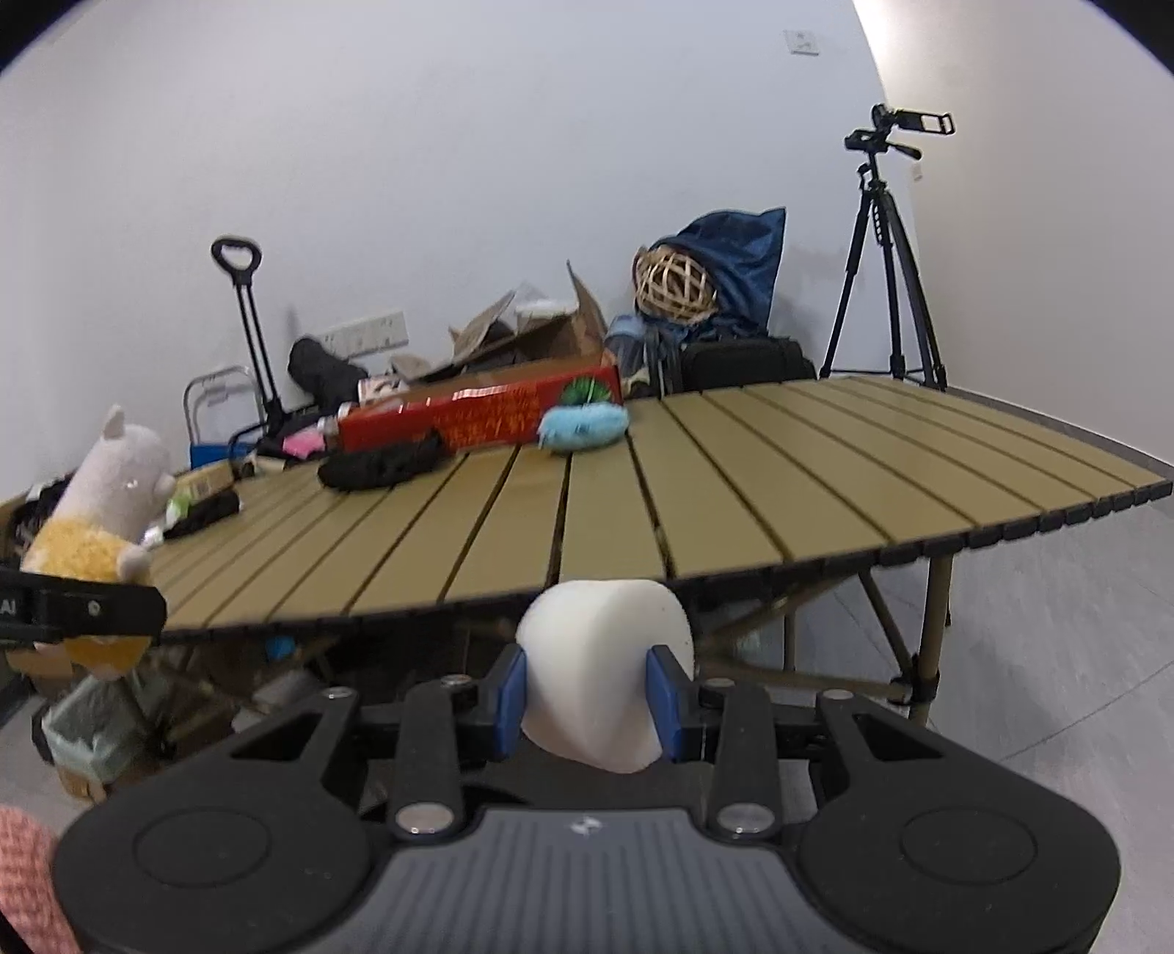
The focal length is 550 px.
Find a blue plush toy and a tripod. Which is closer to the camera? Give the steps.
Blue plush toy: at (588, 425), depth ≈ 50.4 cm
Tripod: at (878, 203), depth ≈ 88.2 cm
Comparison: 50.4 < 88.2
Answer: blue plush toy
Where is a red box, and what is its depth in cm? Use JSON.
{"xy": [503, 405], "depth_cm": 57.9}
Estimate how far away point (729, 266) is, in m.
1.01
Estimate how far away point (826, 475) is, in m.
0.35
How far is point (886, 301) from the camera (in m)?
1.23
